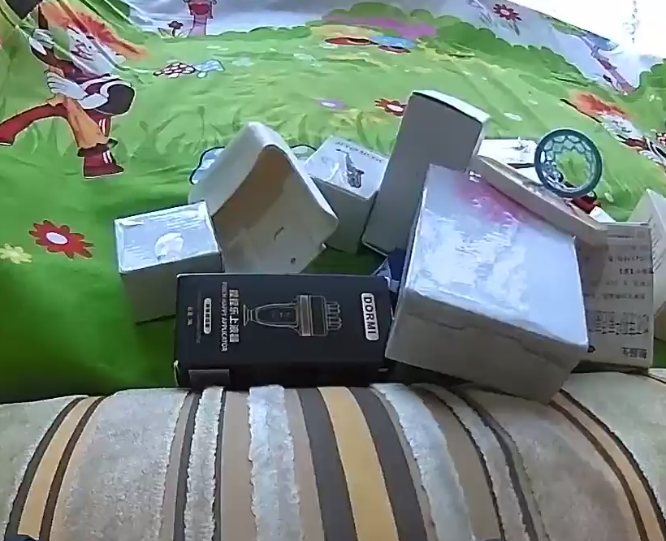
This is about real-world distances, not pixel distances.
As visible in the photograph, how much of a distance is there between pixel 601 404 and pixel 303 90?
1.122 feet

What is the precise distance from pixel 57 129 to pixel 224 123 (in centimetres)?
12.2

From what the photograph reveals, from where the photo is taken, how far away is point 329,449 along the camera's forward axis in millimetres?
127

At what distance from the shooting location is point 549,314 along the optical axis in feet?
0.522

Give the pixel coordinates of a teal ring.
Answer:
(570, 157)

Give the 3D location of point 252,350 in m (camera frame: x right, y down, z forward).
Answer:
(-0.029, 0.028, 0.176)

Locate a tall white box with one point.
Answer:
(414, 176)

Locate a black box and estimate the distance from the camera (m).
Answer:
[282, 327], 0.182 m

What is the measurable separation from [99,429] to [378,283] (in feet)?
0.386

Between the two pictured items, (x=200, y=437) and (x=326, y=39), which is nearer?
(x=200, y=437)

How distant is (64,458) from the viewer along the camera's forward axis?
11.7cm

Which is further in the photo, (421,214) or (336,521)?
(421,214)

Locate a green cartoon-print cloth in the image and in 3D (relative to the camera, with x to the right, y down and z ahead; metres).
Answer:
(183, 102), at (-0.113, -0.140, 0.376)

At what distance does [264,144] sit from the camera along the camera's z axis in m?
0.235

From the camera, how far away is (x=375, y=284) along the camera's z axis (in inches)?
7.80

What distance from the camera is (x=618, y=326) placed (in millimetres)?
215

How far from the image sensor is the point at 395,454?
128mm

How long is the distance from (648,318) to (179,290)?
0.214 m

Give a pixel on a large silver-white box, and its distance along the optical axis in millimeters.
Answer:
(489, 285), 165 millimeters

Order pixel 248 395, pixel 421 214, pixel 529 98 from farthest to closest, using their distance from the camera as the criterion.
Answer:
pixel 529 98 > pixel 421 214 > pixel 248 395

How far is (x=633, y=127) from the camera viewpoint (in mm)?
555

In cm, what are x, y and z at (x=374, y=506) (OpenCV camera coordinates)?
(1.1, 5.6, 11.2)
